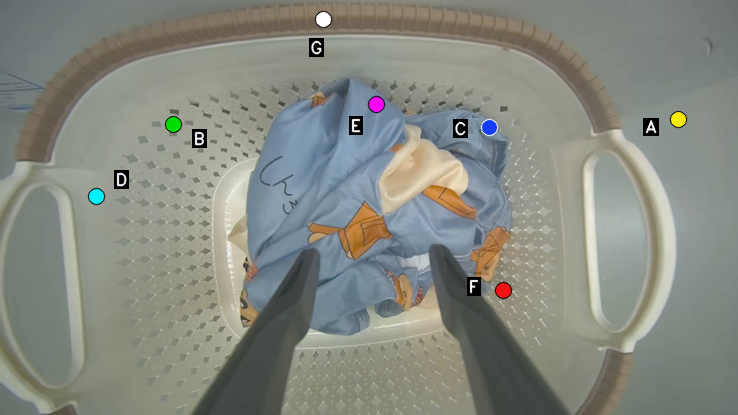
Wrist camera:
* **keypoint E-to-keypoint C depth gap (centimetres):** 3.2
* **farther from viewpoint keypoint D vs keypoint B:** keypoint B
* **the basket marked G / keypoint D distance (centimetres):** 14.8
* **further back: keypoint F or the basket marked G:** keypoint F
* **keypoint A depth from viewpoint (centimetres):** 29.8
